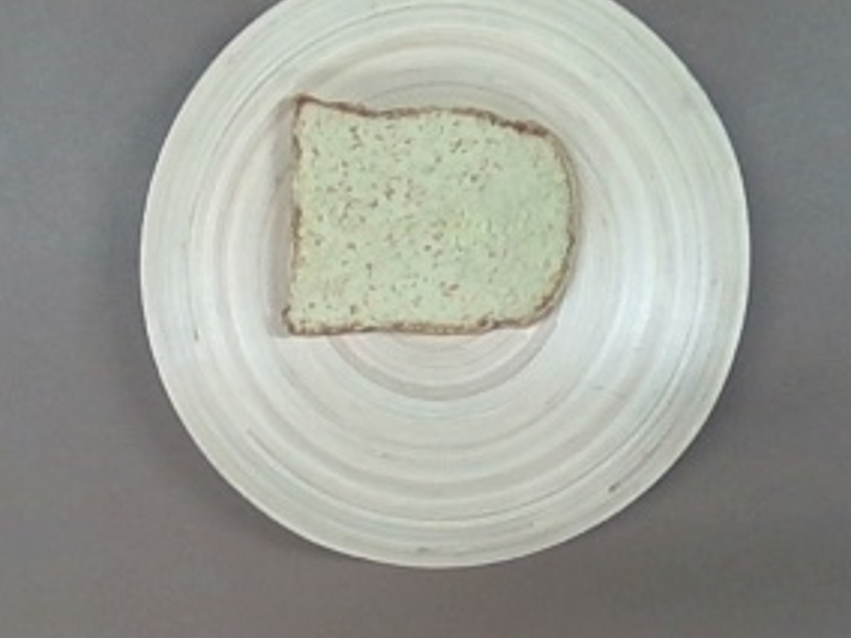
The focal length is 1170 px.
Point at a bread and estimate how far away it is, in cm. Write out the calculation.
Location: (435, 217)
Endpoints: (291, 215), (573, 223)
Span in the image = sqrt((573 - 291)^2 + (223 - 215)^2) = 282 px
Real span: about 14.1 cm
Depth = focal length * real span / span in the image = 1170 * 14.1 / 282 = 58.5 cm
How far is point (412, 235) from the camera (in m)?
0.585
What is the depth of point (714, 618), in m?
0.653
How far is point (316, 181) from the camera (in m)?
0.577
